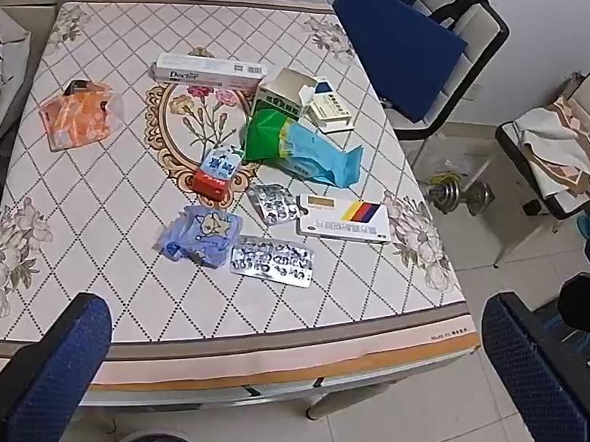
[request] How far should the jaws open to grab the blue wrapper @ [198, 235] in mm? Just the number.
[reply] 90
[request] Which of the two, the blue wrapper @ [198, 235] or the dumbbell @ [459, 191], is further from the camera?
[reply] dumbbell
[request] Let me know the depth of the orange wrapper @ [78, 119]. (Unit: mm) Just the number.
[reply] 666
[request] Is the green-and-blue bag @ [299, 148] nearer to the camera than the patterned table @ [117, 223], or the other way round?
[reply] patterned table
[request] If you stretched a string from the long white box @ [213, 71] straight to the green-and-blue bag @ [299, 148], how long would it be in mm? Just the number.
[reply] 231
